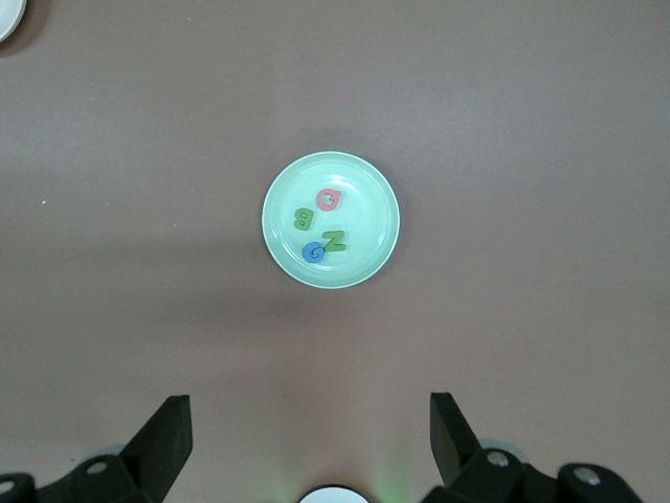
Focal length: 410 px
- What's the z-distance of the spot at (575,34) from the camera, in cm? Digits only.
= 55.0
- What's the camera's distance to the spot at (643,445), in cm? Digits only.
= 65.7
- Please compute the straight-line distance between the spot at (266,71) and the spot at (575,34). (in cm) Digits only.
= 43.0
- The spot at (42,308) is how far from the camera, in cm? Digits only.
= 65.0
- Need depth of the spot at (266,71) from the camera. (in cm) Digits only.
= 57.3
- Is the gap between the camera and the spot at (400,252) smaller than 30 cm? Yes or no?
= no
